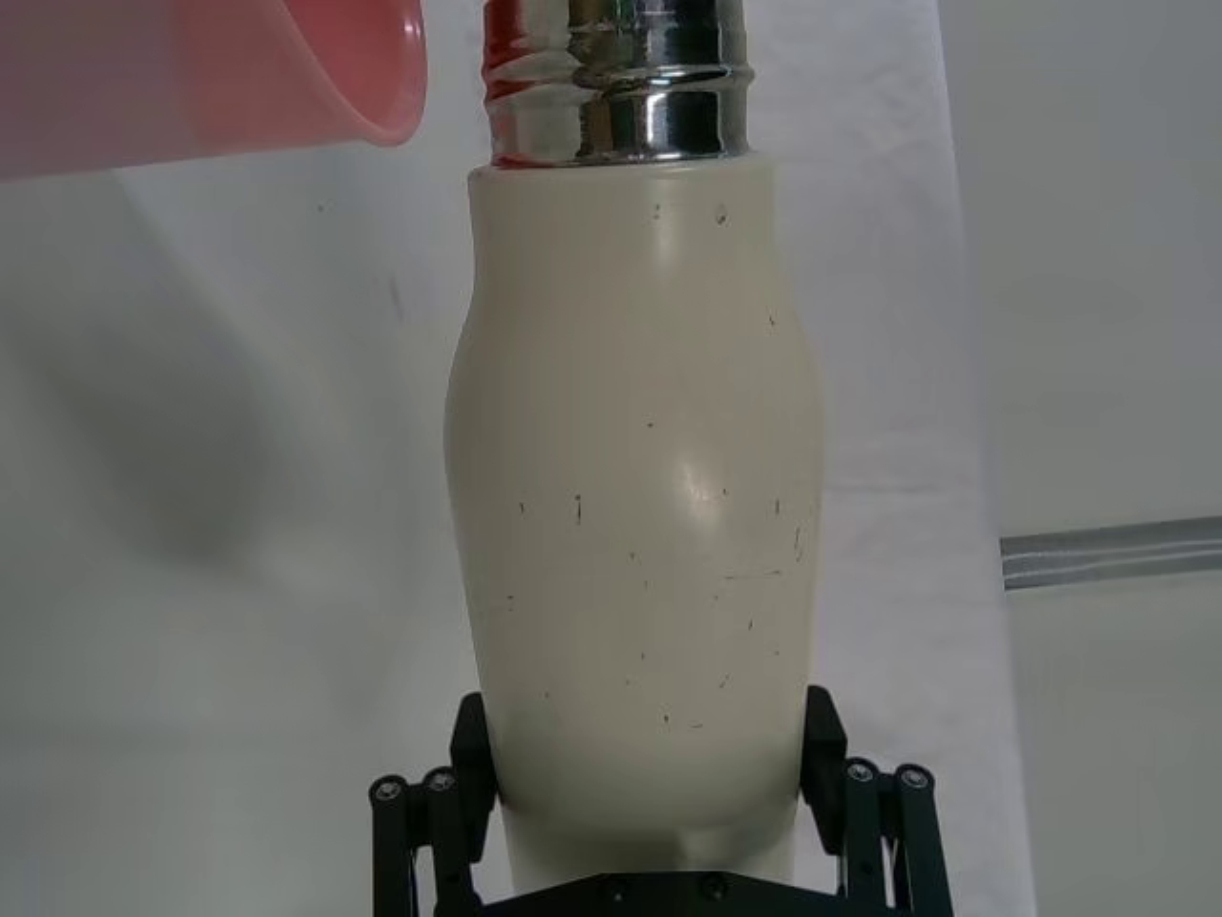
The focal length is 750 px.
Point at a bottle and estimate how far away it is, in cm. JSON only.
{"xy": [634, 447], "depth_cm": 11.1}
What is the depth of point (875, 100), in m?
0.498
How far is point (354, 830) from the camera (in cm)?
23.9
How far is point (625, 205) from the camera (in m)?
0.102
